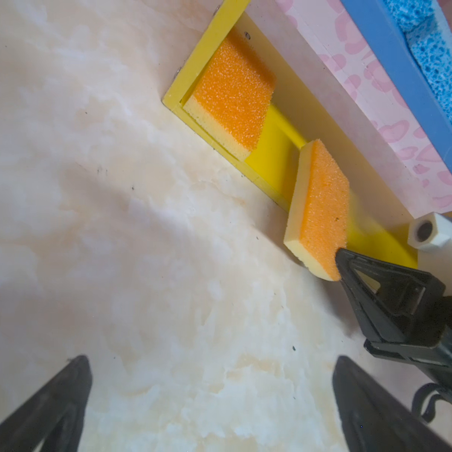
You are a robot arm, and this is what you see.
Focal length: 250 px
1. To aim at the blue sponge @ (419, 16), where should the TCP go, across and up or down?
a: 120 millimetres to the right; 122 millimetres up
b: 120 millimetres to the left; 122 millimetres down
c: 120 millimetres to the left; 122 millimetres up
d: 120 millimetres to the right; 122 millimetres down
a
2. Give the along-axis distance from the fingertip plane to the orange sponge @ (315, 234).
a: 300 millimetres
b: 91 millimetres
c: 202 millimetres
d: 136 millimetres
d
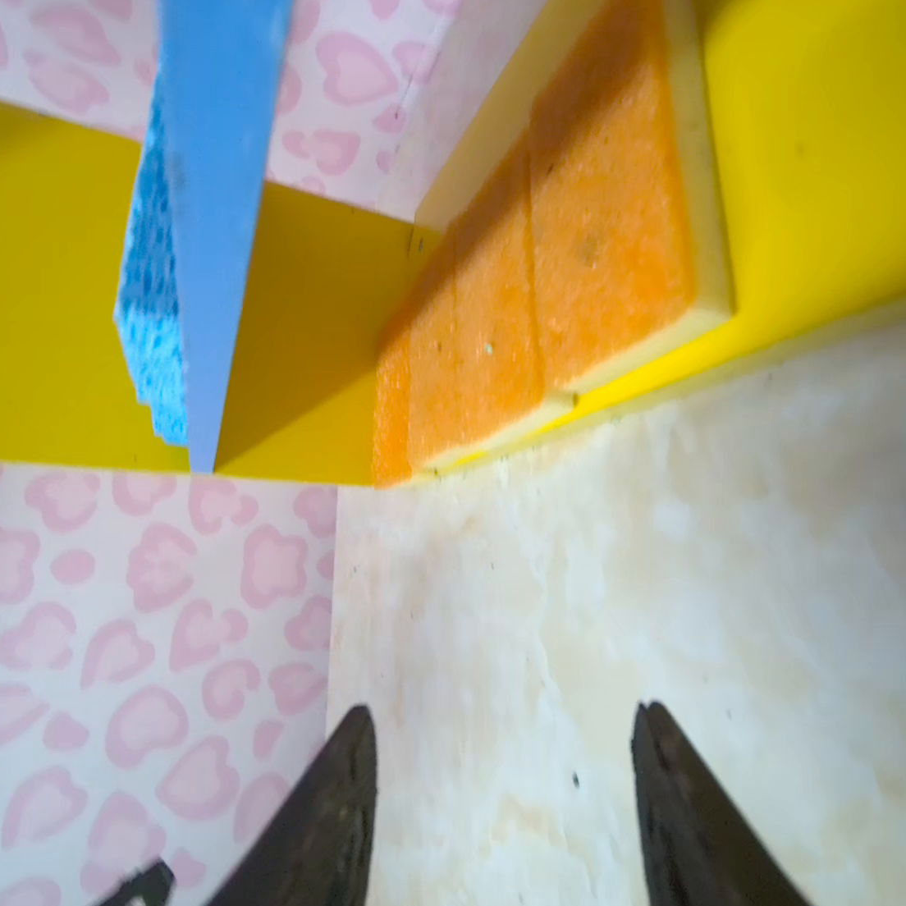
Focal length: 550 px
3. To aim at the blue sponge @ (147, 290), where should the TCP go, across and up or down?
a: 85 millimetres to the left; 53 millimetres down
b: 85 millimetres to the left; 53 millimetres up
c: 85 millimetres to the right; 53 millimetres down
d: 85 millimetres to the right; 53 millimetres up
b
4. Give the along-axis distance from the fingertip plane to the orange sponge @ (629, 232).
a: 202 millimetres
b: 60 millimetres
c: 110 millimetres
c
